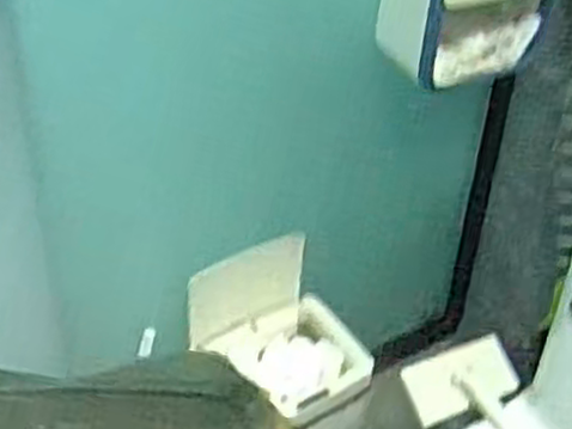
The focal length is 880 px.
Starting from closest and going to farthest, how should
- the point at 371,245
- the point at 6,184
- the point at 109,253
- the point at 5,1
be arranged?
the point at 5,1, the point at 6,184, the point at 109,253, the point at 371,245

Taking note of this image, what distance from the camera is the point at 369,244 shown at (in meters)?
1.628

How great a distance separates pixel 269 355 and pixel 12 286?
44.2cm

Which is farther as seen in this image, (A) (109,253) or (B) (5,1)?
(A) (109,253)

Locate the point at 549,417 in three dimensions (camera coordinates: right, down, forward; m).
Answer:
(0.365, 0.282, 1.208)

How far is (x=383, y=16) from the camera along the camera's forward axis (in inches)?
50.15

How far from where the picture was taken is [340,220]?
5.087 ft

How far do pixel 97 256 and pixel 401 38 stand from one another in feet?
1.771

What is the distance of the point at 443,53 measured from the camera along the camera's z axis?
1.235 m

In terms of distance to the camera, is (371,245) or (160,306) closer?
(160,306)

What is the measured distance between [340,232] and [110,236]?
0.443 m

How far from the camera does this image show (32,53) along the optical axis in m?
1.068

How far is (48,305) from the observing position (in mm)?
1256

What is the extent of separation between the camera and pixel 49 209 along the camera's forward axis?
119.7cm

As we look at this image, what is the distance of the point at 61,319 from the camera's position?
1276 mm

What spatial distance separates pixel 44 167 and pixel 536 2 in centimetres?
73.5

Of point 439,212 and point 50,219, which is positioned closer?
point 50,219

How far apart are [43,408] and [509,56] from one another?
1063 mm

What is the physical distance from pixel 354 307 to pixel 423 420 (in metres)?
0.494

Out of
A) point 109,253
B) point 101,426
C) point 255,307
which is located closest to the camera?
point 101,426

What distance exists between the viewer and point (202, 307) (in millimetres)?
1410

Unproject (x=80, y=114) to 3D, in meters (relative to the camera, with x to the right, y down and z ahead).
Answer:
(-0.263, -0.130, 1.157)

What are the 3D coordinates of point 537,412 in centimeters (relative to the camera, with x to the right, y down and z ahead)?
(35.4, 27.9, 122.7)
